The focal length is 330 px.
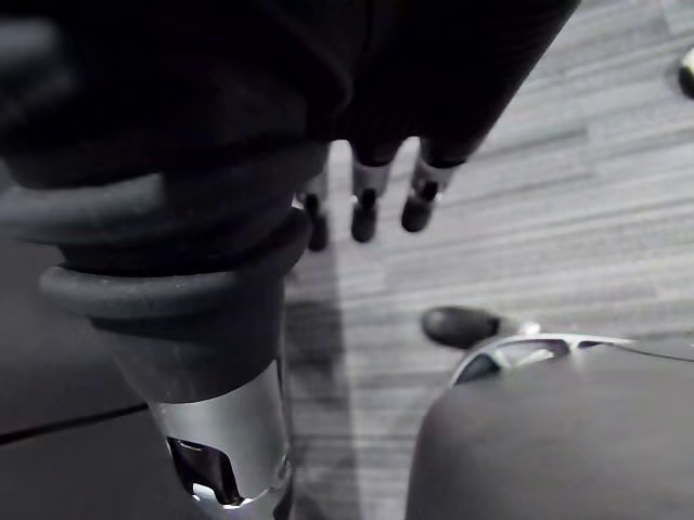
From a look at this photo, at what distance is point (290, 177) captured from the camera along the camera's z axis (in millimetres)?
62

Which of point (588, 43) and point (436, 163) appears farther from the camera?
point (588, 43)

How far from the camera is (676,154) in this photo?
0.465 meters

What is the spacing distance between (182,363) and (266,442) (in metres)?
0.038

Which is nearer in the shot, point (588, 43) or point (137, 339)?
point (137, 339)

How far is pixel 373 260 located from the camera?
1.923 ft

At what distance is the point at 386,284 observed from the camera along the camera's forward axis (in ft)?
1.894

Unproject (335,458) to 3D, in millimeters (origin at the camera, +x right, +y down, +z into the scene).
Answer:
(-5, 340, 596)

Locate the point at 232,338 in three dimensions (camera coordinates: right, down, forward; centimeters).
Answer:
(-2.2, 1.4, 6.8)

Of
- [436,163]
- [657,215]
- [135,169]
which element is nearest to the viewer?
[135,169]

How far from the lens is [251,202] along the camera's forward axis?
5.7 centimetres

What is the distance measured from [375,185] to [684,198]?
0.571 metres

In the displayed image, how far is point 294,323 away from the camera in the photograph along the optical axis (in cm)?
63.9

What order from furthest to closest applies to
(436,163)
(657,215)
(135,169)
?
1. (657,215)
2. (436,163)
3. (135,169)

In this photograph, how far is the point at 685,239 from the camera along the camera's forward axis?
0.452m

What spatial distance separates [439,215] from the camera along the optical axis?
56.1cm

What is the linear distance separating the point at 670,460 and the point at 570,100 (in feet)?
1.918

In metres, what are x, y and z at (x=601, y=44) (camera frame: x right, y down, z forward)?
(0.411, -0.355, 0.501)

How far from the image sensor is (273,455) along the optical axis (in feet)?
0.304

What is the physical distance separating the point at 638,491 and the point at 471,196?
0.506m

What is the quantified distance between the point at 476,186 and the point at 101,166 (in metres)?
0.584

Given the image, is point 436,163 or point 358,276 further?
point 358,276

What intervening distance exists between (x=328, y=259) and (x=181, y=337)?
0.554 meters
